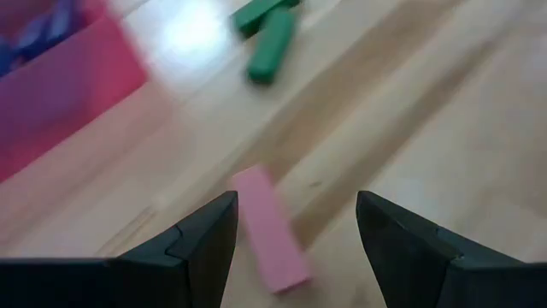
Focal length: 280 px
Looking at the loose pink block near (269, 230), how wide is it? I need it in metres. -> I'd put it at 0.026 m.
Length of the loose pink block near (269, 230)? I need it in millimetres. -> Maybe 75 mm.
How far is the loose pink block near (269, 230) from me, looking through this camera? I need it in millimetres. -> That's 165 mm.
